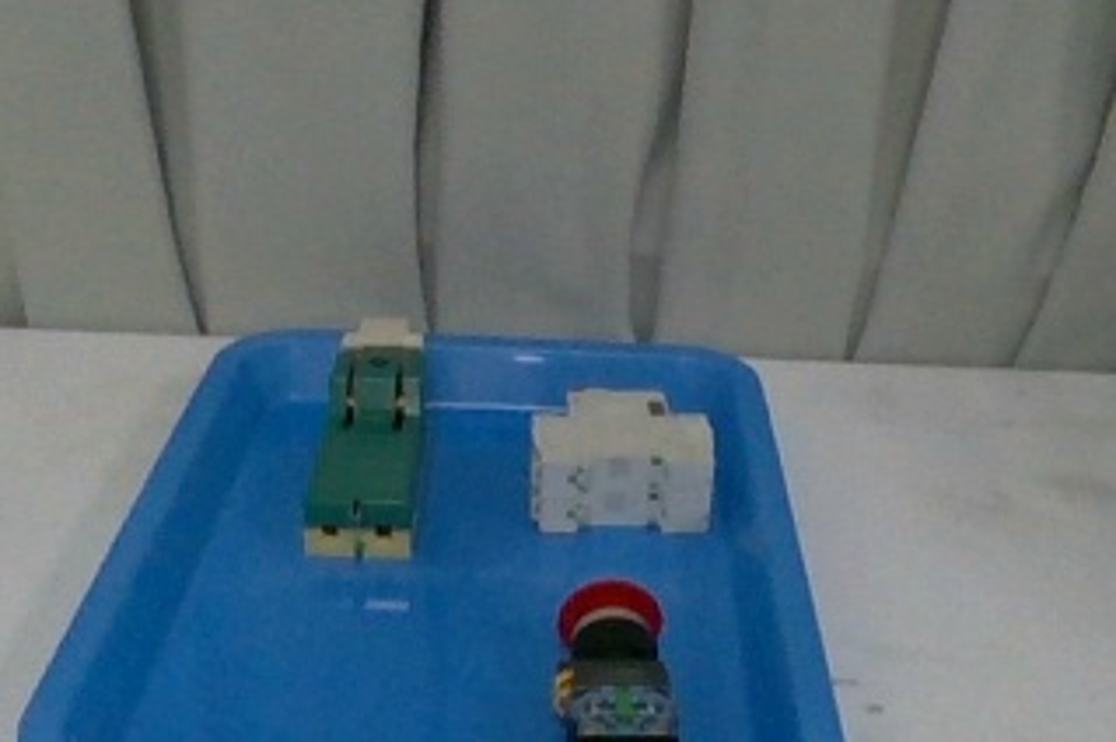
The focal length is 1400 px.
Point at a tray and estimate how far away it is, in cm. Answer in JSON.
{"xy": [246, 677], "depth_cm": 51.2}
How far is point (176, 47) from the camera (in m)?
0.658
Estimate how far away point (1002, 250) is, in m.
0.703
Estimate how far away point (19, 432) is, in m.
0.667
